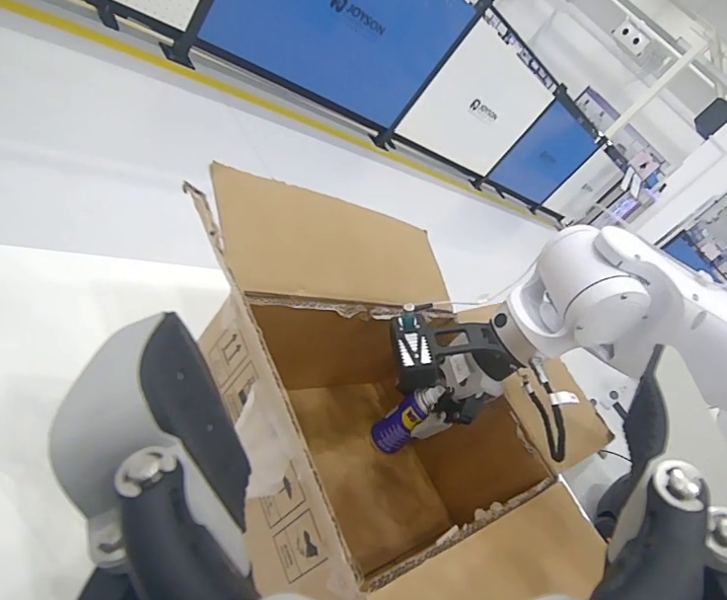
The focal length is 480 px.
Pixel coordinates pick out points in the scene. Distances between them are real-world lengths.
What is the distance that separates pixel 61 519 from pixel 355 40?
2.827 metres

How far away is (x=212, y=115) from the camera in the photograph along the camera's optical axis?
219.8 cm

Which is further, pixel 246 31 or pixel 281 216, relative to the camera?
pixel 246 31

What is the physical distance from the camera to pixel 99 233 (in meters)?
1.357

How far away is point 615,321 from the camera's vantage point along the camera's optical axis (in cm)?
37.7

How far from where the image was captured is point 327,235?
0.477 meters

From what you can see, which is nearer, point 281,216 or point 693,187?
point 281,216

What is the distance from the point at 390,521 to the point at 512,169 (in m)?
4.310

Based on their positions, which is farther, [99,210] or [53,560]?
[99,210]

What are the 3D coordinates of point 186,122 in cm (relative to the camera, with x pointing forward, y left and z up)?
(202.2, 71.3, 71.7)

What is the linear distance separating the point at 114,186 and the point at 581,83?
22.362ft

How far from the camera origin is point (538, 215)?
5.304 metres

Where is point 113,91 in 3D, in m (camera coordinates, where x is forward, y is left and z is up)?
(1.852, 0.917, 0.766)

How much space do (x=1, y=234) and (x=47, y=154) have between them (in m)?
0.374

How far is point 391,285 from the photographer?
20.50 inches

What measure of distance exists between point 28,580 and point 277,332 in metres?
0.245

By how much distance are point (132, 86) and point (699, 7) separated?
8.112 meters

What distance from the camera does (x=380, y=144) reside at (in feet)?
11.032

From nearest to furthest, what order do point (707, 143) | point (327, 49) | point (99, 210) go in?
point (99, 210) < point (327, 49) < point (707, 143)

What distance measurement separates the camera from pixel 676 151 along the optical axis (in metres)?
6.498

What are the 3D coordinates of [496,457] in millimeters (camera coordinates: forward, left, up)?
(510, -150, -178)

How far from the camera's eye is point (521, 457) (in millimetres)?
496

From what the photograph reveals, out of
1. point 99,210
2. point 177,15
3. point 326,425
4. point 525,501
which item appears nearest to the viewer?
point 525,501
